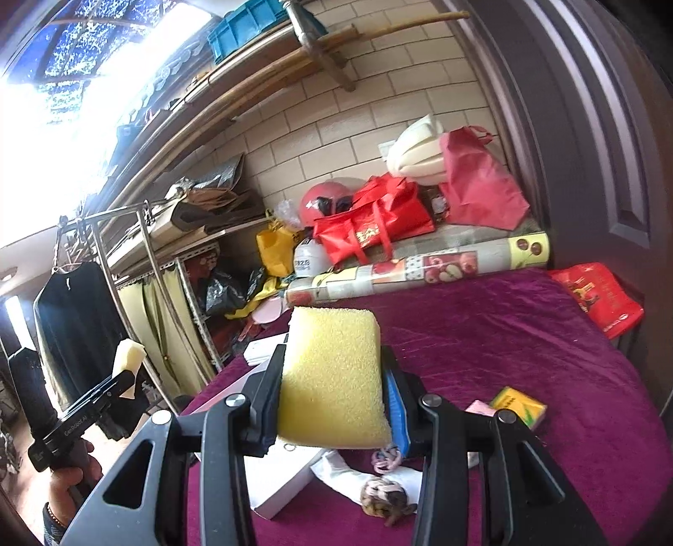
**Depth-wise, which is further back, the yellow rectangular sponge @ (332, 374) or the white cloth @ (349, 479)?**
white cloth

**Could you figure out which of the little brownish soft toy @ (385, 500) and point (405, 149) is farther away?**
point (405, 149)

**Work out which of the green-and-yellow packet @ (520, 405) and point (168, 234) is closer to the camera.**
green-and-yellow packet @ (520, 405)

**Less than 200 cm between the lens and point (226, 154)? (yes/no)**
Yes.

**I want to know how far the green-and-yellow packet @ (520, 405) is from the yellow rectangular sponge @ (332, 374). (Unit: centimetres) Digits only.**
29.8

